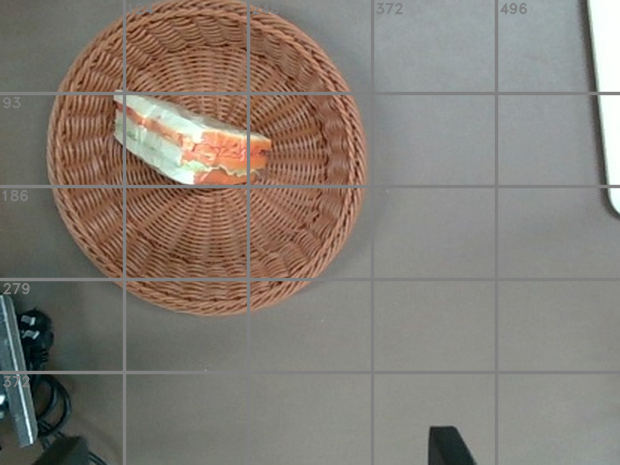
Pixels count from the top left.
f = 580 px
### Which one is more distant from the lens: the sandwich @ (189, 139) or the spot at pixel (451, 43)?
spot at pixel (451, 43)

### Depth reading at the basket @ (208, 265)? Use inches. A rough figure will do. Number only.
24

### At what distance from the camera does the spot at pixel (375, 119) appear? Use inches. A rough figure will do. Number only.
23

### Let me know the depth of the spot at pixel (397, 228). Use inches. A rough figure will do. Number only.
24

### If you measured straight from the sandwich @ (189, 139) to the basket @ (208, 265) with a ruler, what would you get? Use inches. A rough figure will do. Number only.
7

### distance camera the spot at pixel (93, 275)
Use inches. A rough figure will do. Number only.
25

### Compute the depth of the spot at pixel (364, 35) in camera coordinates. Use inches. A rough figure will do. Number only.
23

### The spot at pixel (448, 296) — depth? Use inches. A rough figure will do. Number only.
25

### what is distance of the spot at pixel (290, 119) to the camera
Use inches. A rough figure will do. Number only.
23

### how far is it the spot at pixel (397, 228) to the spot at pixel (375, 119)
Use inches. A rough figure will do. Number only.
5

